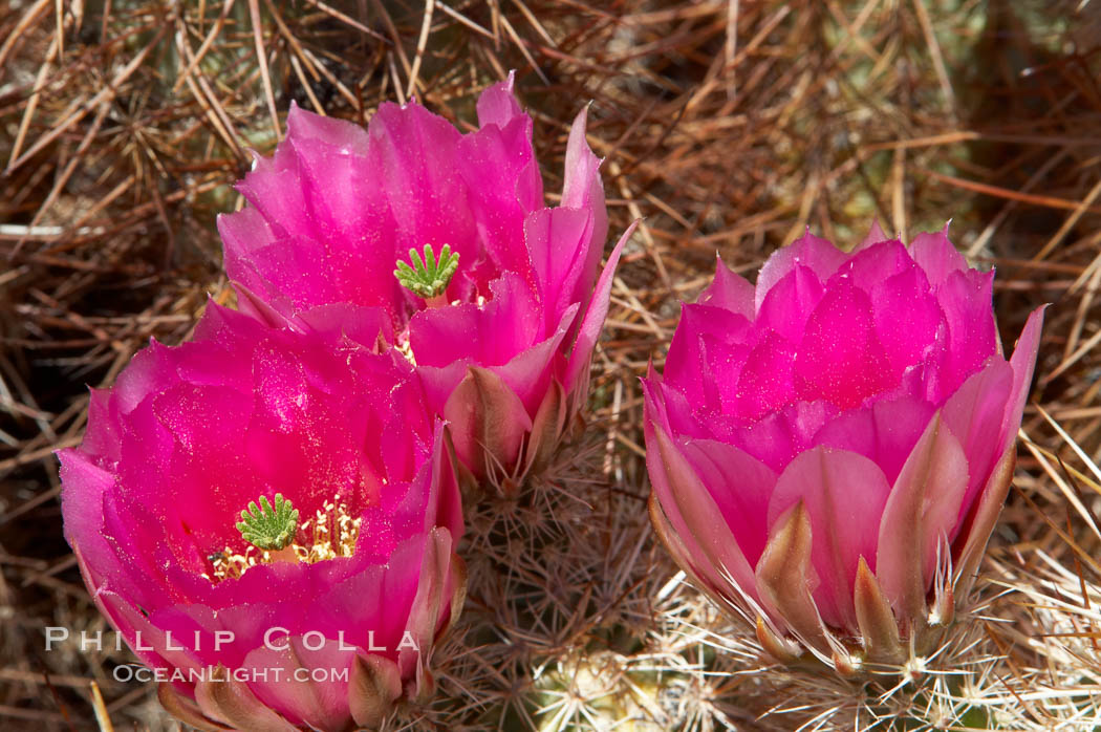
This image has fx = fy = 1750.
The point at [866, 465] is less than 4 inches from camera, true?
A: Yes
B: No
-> B
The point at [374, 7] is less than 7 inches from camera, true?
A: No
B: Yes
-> A
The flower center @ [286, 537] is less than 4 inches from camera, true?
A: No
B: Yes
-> A
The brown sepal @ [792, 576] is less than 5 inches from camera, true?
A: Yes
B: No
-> B
